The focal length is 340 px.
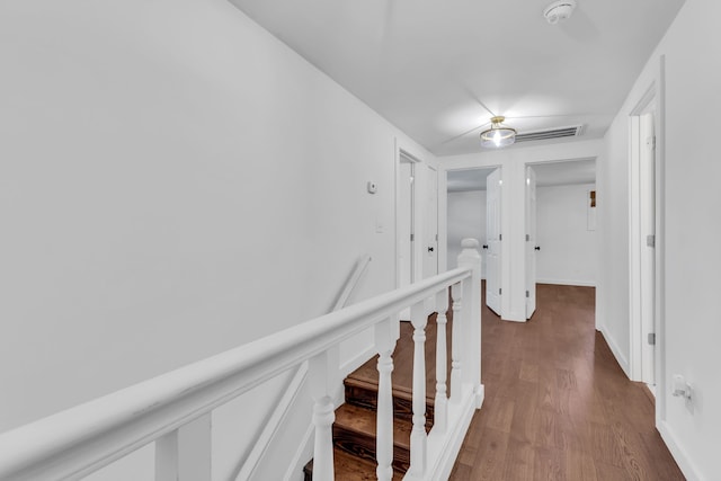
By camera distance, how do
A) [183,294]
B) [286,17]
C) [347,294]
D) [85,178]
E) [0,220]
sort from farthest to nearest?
[347,294] → [286,17] → [183,294] → [85,178] → [0,220]

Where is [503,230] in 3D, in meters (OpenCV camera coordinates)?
(1.68, -0.12, 4.04)

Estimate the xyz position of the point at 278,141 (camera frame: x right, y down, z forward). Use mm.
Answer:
(-438, -531, 1839)

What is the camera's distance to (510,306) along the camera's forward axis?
3988 mm

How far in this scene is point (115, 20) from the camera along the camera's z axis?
114 cm

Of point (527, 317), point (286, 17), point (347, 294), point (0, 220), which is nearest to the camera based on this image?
point (0, 220)

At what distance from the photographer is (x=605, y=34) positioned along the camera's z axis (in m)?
1.77

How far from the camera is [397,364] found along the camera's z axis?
2.71m

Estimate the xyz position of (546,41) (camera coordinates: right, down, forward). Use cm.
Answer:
(99, -106, 183)

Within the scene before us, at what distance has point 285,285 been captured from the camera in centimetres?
189

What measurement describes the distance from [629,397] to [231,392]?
105 inches

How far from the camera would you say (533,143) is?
376 centimetres

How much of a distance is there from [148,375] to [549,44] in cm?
244

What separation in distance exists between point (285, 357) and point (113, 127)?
1057 mm

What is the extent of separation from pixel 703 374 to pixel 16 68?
252cm

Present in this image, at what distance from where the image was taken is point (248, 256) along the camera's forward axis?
5.45 feet

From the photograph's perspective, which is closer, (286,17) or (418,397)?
(418,397)

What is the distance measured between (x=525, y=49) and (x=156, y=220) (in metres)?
2.05

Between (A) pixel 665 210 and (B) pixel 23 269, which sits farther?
(A) pixel 665 210

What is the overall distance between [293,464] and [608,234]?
3.24m

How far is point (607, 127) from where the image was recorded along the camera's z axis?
321 cm

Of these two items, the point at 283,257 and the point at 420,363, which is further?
the point at 283,257

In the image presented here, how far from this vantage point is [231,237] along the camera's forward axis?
1.57 meters
